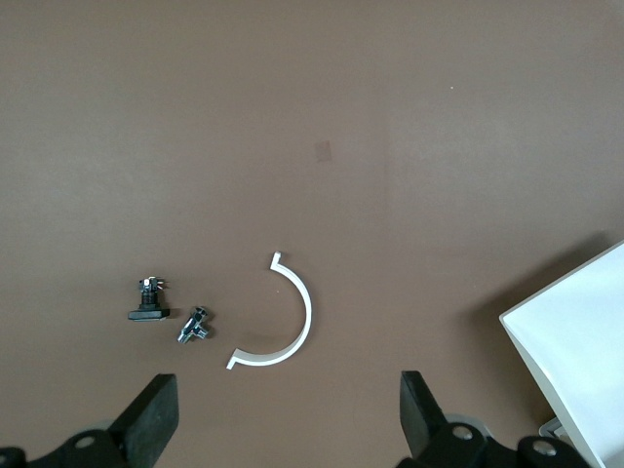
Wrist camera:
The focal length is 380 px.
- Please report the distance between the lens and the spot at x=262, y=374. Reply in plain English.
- The z-distance from the camera to the spot at x=262, y=374 is 594 mm.
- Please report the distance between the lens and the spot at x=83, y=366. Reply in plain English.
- The z-distance from the camera to the spot at x=83, y=366 is 589 mm.
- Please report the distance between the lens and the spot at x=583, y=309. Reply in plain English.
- The z-distance from the camera to the spot at x=583, y=309 is 553 mm.
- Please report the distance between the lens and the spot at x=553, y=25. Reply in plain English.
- The z-distance from the camera to the spot at x=553, y=25 is 551 mm.
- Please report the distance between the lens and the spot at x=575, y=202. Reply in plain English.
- The z-distance from the camera to the spot at x=575, y=202 is 576 mm.
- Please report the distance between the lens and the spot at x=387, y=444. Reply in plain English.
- The z-distance from the camera to the spot at x=387, y=444 is 607 mm.
